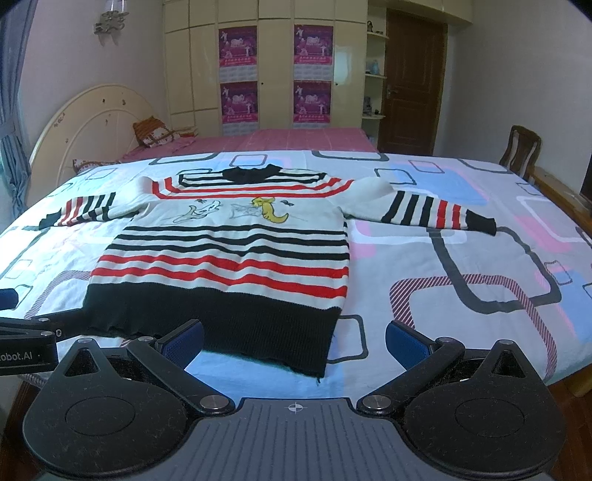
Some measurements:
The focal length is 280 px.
Work out how far the panelled wardrobe seen at (274, 63) is from the wooden chair seen at (520, 150).

around 8.3ft

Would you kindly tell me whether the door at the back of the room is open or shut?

It looks shut.

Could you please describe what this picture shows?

A robot's black gripper with blue-tipped fingers faces a striped long-sleeved knit top laid out on a bed with a patterned sheet, in a bedroom with a cream wardrobe, a wooden door and a chair.

Identify whichever of the curved cream headboard seen at (85, 126) and pixel (398, 40) lies farther from the camera.

pixel (398, 40)

How far into the scene is the wooden chair seen at (520, 150), counting from the camera?

around 5.7ft

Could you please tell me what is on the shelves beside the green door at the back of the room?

The door is actually brown, and the shelves beside it hold a few small items.

